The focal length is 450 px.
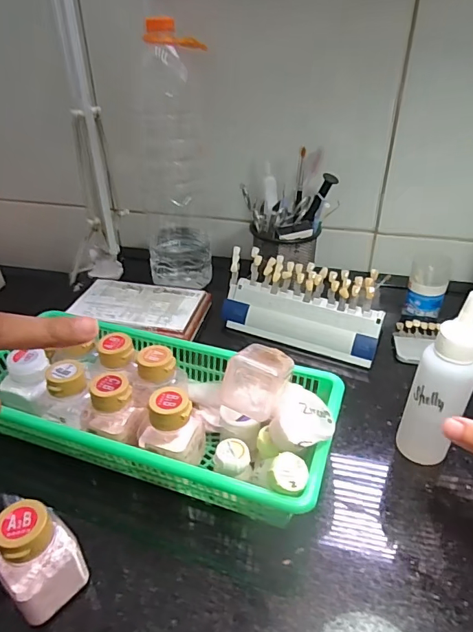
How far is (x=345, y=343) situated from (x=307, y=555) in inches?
8.76

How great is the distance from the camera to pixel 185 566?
0.303m

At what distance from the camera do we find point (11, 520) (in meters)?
0.253

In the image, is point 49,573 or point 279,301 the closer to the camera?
point 49,573

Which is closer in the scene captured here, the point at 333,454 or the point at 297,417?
the point at 297,417

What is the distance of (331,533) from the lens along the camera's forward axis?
32.0 cm

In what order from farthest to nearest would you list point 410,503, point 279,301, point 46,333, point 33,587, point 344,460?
point 279,301 > point 344,460 > point 410,503 > point 33,587 > point 46,333

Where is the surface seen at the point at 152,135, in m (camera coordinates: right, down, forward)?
(-0.099, -0.213, 0.533)

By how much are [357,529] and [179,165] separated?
43.6cm

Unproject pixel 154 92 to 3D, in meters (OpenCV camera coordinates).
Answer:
(-0.093, -0.252, 0.511)

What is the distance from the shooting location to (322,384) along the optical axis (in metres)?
0.372

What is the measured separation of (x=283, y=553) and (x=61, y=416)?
19.4 centimetres

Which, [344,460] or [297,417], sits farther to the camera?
[344,460]

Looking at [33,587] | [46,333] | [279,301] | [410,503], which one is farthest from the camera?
[279,301]

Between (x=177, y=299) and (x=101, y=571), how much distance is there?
0.304 metres

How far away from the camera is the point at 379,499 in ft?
1.121

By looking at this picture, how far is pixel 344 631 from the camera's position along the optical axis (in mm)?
270

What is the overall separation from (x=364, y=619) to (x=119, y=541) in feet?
0.558

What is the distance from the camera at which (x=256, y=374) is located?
317 millimetres

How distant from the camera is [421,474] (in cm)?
36.2

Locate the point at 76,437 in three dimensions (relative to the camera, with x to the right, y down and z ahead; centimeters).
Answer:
(-12.1, 9.2, 34.2)

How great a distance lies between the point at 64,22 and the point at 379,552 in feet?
1.829

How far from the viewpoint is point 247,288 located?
20.49 inches
